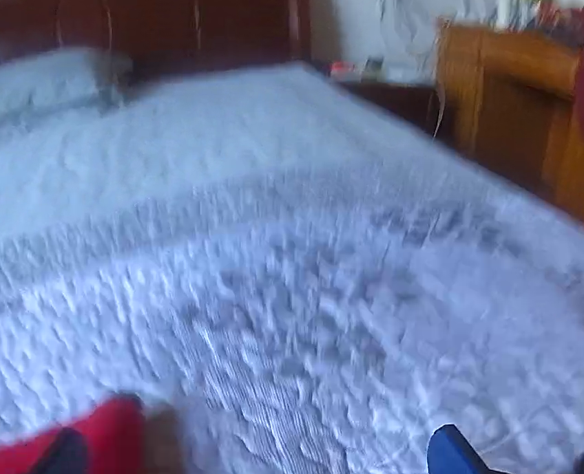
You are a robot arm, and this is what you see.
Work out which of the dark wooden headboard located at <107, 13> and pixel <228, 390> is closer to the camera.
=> Pixel <228, 390>
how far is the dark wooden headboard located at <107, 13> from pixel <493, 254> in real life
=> 1.582 m
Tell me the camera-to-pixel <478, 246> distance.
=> 0.439 m
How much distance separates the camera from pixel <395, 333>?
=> 0.323 m
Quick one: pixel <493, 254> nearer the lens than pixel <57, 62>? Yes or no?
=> Yes
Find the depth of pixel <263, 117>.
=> 0.948 m
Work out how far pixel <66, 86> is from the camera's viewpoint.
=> 1.082 m
